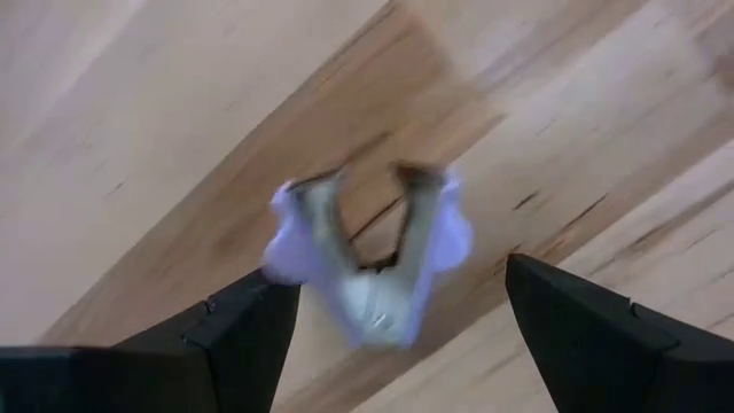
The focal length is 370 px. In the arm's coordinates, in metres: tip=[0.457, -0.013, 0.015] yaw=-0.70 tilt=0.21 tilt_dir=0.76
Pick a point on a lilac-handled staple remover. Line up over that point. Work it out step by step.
Lilac-handled staple remover: at (375, 296)
Spot straight below the gripper: (404, 274)
Gap right in the picture ~ -0.009 m
Gap up in the picture ~ -0.003 m
Picture right, in the arm's axes = (cos(yaw), sin(yaw)) = (cos(-0.70), sin(-0.70)) = (0.765, -0.644)
Picture up, in the arm's axes = (-sin(yaw), cos(yaw)) = (0.644, 0.765)
Move = gap right * picture right + gap up * picture up = -0.009 * (0.765, -0.644) + (-0.003) * (0.644, 0.765) = (-0.009, 0.004) m
Goal = tip + move = (0.457, -0.013) + (-0.009, 0.004) = (0.448, -0.009) m
Length of the move = sqrt((-0.009)**2 + 0.004**2) = 0.010 m
Already lined up (within 0.02 m)? 0.010 < 0.02, so yes
